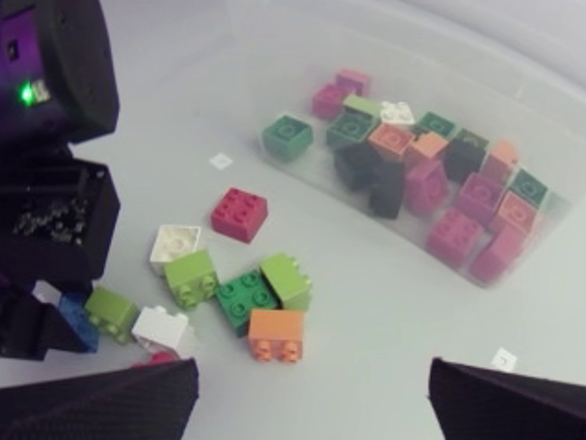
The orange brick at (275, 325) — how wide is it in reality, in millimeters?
31 millimeters
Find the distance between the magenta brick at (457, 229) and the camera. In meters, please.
0.268 meters
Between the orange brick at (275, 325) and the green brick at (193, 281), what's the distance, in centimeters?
6.2 centimeters
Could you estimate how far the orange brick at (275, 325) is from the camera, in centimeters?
24.2 centimeters
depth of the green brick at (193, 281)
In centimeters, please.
25.9 centimeters
